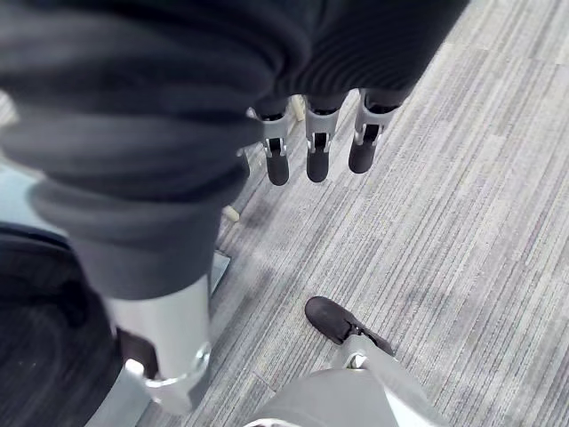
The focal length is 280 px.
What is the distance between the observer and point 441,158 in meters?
0.635

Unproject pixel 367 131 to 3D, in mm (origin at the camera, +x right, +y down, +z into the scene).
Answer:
(50, -50, 145)

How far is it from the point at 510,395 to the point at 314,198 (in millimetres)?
516

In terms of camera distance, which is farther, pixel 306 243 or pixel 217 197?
pixel 306 243

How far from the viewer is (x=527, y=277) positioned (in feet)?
1.707

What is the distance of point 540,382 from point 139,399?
745 mm

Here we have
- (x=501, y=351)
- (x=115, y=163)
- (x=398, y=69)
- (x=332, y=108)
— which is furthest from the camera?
(x=501, y=351)

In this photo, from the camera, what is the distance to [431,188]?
620 mm

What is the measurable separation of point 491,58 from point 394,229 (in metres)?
0.500

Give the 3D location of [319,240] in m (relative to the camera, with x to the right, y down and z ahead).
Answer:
(0.113, 0.031, 0.651)

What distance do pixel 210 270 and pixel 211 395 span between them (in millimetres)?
643

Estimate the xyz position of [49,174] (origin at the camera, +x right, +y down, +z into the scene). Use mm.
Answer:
(-43, -10, 55)

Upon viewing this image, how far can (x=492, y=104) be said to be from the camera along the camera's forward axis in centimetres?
64.0

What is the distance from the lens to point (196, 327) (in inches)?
3.47

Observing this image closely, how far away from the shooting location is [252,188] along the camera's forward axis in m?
0.762

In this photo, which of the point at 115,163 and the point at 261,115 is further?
the point at 261,115

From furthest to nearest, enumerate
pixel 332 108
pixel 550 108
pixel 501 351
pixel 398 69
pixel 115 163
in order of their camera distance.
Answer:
pixel 550 108, pixel 501 351, pixel 332 108, pixel 398 69, pixel 115 163

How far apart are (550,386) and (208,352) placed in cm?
65.2

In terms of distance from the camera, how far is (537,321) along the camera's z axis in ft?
1.627

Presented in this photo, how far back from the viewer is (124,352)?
0.085m

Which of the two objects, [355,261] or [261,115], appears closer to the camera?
[261,115]

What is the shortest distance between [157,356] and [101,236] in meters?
0.044

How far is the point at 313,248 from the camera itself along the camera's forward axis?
64.8cm
